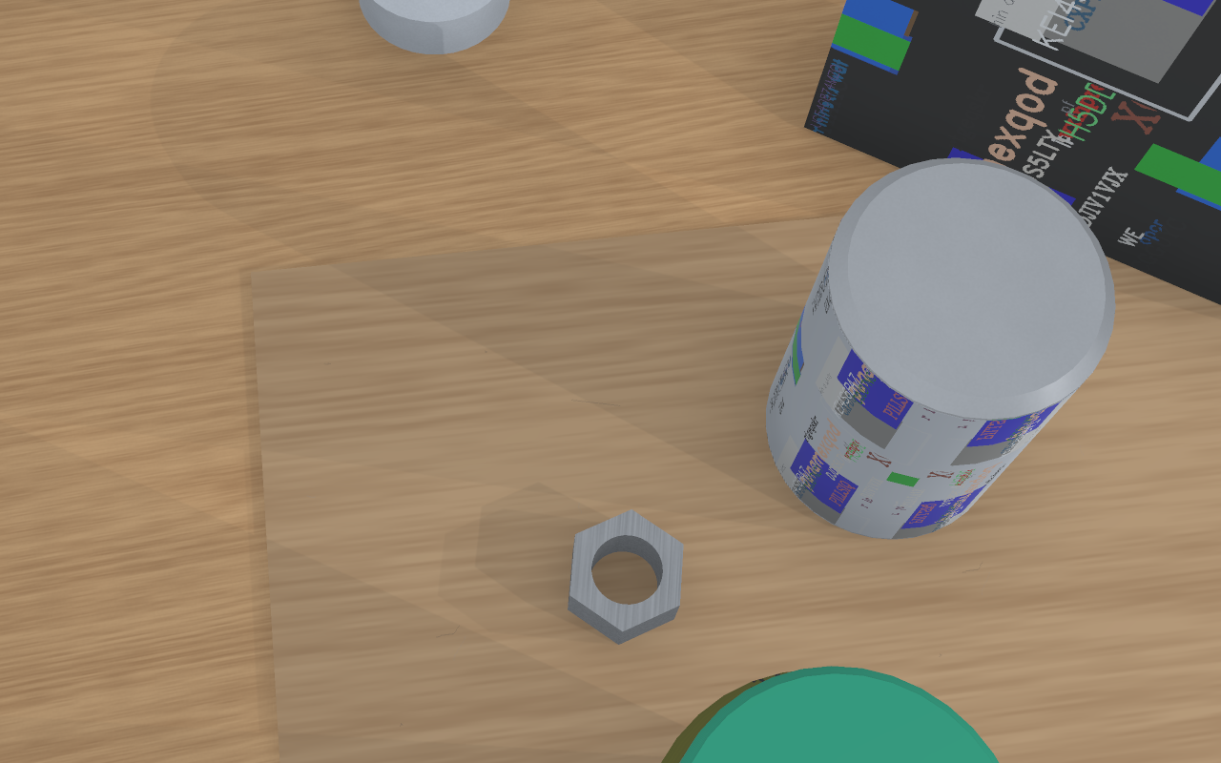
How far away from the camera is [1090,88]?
1.489 feet

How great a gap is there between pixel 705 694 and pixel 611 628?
35 millimetres

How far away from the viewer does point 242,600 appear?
461 mm

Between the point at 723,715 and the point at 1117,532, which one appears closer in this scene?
the point at 723,715

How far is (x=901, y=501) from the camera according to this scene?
0.441 m

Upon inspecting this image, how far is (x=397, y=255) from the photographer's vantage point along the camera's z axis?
1.666 feet

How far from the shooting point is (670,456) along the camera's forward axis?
0.484 m

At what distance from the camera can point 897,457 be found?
1.356ft

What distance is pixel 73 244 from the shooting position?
50.2 centimetres

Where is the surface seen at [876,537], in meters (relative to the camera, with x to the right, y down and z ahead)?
(0.081, 0.048, 0.473)

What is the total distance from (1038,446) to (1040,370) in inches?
4.66

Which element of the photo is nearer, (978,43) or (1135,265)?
(978,43)

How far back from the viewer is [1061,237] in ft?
1.302

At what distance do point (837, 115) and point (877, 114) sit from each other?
1.5cm

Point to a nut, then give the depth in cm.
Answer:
[639, 543], 46.0 cm

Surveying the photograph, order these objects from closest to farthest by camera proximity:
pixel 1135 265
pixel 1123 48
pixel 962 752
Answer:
pixel 962 752
pixel 1123 48
pixel 1135 265

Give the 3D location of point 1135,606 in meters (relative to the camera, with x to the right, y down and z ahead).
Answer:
(0.161, 0.069, 0.475)

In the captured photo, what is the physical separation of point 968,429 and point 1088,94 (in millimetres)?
129
